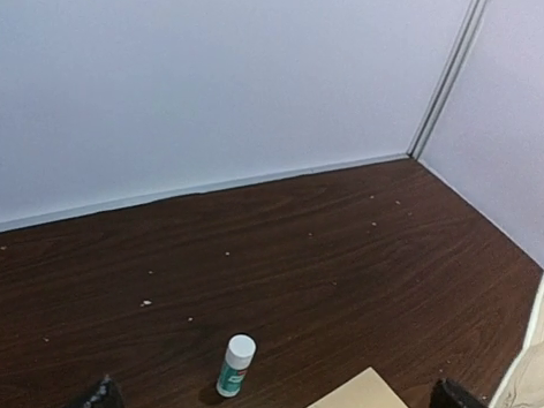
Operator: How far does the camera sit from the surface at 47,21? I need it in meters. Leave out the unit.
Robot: 0.362
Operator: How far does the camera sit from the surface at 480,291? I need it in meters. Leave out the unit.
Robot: 0.589
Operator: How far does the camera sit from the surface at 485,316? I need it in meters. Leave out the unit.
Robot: 0.545
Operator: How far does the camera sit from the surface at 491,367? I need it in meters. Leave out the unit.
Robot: 0.462
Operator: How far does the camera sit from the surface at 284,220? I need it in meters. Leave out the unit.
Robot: 0.618
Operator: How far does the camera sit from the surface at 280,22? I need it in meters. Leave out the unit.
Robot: 0.543
